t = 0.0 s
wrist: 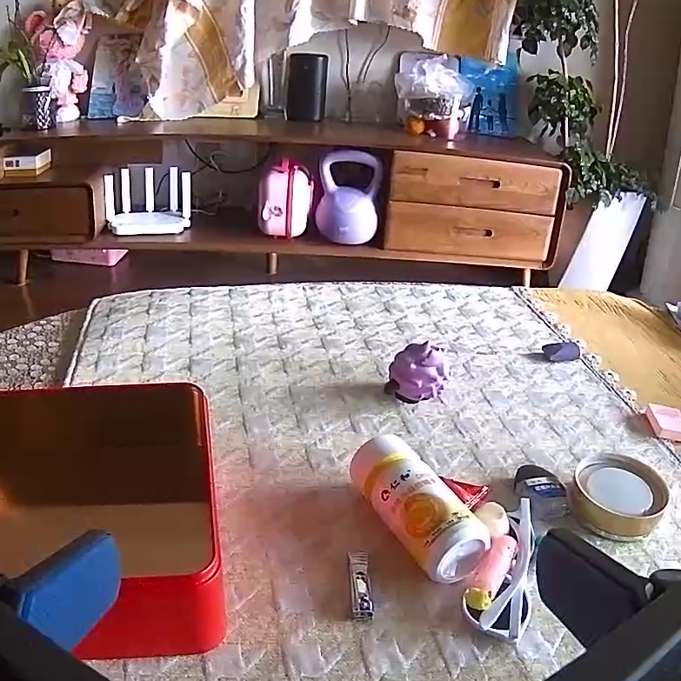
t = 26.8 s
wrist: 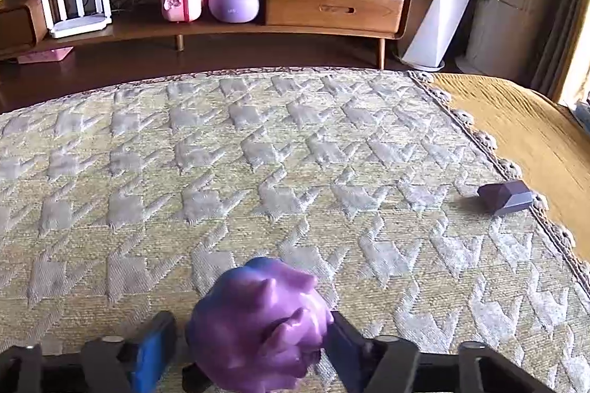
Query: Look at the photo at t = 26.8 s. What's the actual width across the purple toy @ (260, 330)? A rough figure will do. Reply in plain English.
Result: 44 mm wide.
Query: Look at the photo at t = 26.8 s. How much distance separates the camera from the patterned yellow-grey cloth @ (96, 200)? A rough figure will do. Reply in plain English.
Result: It's about 221 mm away.
